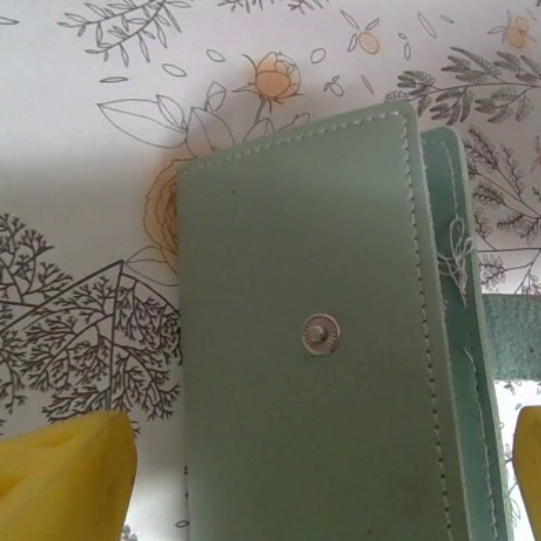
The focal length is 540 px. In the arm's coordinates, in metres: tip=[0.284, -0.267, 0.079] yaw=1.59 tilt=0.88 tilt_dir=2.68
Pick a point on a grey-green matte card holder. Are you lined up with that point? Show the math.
Grey-green matte card holder: at (343, 365)
Spot straight below the gripper: (263, 427)
Error right in the picture ≈ 0.009 m
Error up in the picture ≈ 0.013 m
Picture right, in the arm's axes = (cos(yaw), sin(yaw)) = (cos(1.59), sin(1.59)) = (-0.019, 1.000)
Picture up, in the arm's axes = (-sin(yaw), cos(yaw)) = (-1.000, -0.019)
Move = error right · picture right + error up · picture up = 0.009 · (-0.019, 1.000) + 0.013 · (-1.000, -0.019) = (-0.013, 0.009) m
Target = tip + move = (0.284, -0.267) + (-0.013, 0.009) = (0.271, -0.258) m
Distance to move = √((-0.013)² + 0.009²) = 0.016 m
Lined up (within 0.02 m)? 0.016 < 0.02, so yes
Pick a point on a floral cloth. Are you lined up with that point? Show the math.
Floral cloth: at (68, 50)
Spot straight below the gripper: (263, 427)
Error right in the picture ≈ -0.049 m
Error up in the picture ≈ 0.102 m
Picture right, in the arm's axes = (cos(yaw), sin(yaw)) = (cos(1.59), sin(1.59)) = (-0.019, 1.000)
Picture up, in the arm's axes = (-sin(yaw), cos(yaw)) = (-1.000, -0.019)
Move = error right · picture right + error up · picture up = -0.049 · (-0.019, 1.000) + 0.102 · (-1.000, -0.019) = (-0.101, -0.051) m
Target = tip + move = (0.284, -0.267) + (-0.101, -0.051) = (0.183, -0.318) m
Distance to move = √((-0.101)² + (-0.051)²) = 0.113 m
Lined up (within 0.02 m)? 0.113 ≥ 0.02, so no
